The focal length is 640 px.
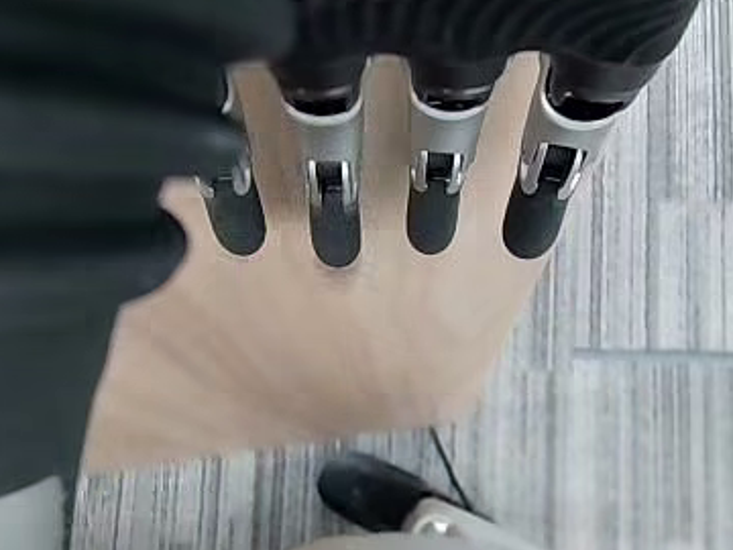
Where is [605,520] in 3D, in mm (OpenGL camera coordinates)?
(226, -231, -593)

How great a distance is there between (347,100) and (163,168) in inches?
2.75

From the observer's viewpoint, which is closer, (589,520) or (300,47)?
(300,47)

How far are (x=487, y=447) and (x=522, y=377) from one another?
7.7 centimetres

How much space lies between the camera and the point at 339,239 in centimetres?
15.9

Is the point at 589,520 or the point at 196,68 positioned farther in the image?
the point at 589,520

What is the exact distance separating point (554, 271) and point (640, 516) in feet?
0.818

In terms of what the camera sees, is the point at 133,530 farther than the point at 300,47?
Yes

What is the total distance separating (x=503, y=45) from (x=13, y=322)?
2.29 inches

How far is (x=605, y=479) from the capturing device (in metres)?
0.604

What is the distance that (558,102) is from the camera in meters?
0.129

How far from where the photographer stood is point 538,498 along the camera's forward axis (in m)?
0.599

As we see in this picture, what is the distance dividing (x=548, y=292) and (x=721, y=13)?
0.353 meters

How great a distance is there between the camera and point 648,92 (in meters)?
0.731

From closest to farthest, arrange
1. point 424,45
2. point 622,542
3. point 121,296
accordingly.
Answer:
point 121,296
point 424,45
point 622,542

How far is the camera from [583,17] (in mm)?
74

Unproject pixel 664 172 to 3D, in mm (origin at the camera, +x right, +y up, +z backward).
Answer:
(299, 98, -705)

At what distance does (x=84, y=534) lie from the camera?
1.928ft

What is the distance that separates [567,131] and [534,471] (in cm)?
52.9

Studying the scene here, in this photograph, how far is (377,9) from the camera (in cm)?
6.8

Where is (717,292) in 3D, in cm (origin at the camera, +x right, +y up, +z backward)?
(34.1, -2.1, -66.2)

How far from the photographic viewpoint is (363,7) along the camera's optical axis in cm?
6.8

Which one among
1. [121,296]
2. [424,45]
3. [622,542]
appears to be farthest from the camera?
[622,542]
